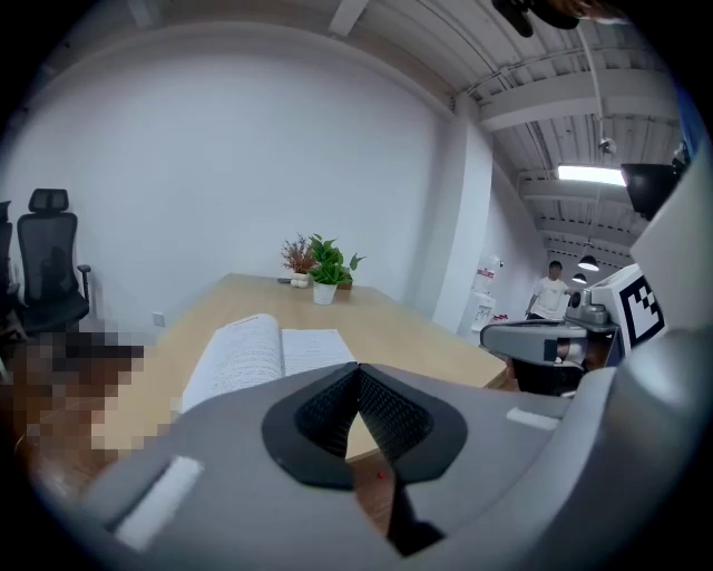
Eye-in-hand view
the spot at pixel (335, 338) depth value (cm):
38.5
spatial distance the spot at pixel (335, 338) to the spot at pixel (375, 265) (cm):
75.1
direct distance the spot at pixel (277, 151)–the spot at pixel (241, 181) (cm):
24.2
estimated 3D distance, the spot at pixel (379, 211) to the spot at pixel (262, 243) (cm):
70.1
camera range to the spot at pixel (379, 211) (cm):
98.7
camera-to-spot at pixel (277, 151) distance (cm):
68.4
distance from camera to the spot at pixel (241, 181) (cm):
66.4
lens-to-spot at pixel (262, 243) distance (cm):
78.9
